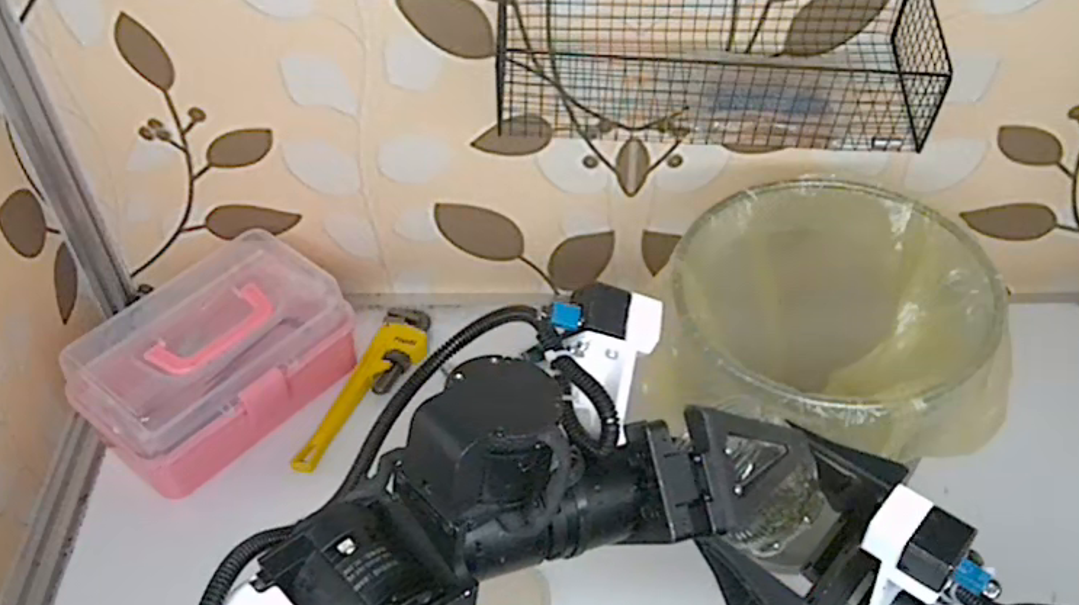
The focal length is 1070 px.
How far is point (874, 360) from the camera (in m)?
0.918
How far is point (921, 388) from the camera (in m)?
0.788
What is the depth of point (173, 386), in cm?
100.7
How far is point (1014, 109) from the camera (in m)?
1.090
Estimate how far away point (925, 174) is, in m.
1.131
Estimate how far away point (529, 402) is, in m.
0.494
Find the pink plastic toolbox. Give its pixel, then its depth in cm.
(186, 380), 101.4 cm
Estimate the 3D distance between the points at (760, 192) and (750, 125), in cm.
7.0
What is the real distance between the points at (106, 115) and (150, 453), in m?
0.355
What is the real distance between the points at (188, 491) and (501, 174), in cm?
45.8
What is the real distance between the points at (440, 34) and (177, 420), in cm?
44.0
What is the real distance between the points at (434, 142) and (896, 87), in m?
0.454
